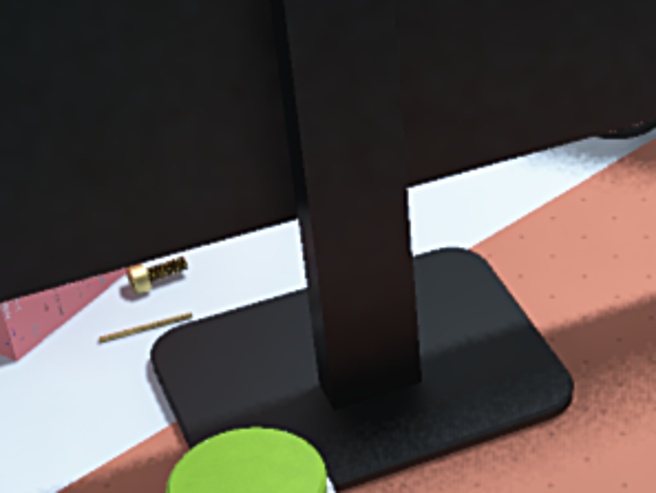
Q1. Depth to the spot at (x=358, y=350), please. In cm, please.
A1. Somewhere near 95.5cm.

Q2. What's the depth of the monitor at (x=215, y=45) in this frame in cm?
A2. Around 84.5cm.

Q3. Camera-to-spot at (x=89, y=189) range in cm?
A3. Roughly 86.7cm from the viewpoint.

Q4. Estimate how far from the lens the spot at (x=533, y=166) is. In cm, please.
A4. I'd say 117.0cm.

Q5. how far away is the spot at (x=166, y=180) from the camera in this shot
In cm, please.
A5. 87.9cm, roughly.

